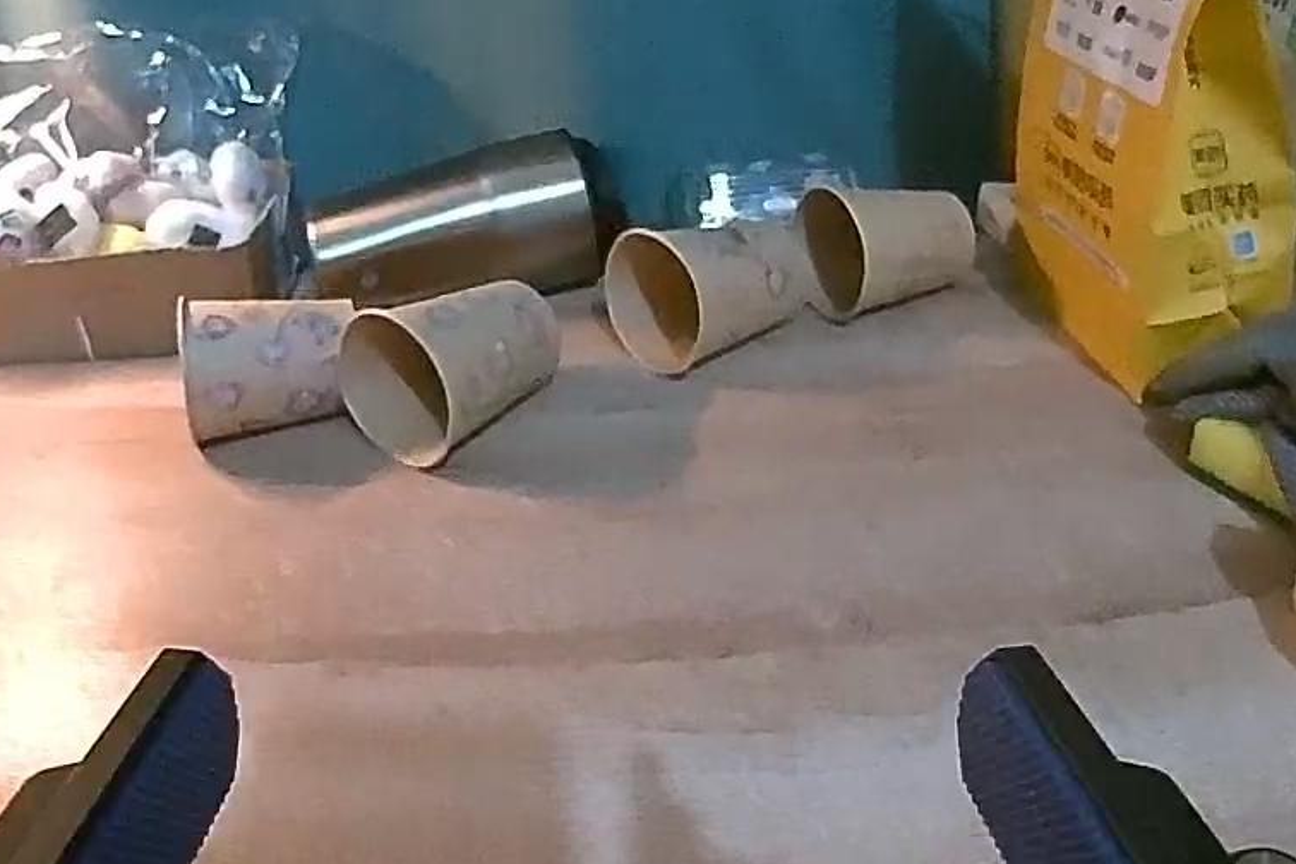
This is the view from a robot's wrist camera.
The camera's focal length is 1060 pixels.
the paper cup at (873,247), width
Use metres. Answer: 0.058 metres.
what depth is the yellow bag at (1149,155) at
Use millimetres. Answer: 400 millimetres.
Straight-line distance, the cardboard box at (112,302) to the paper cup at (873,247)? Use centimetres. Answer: 40.3 centimetres.
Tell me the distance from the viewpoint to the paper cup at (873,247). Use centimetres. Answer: 50.6 centimetres.
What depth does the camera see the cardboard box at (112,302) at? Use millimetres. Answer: 537 millimetres.
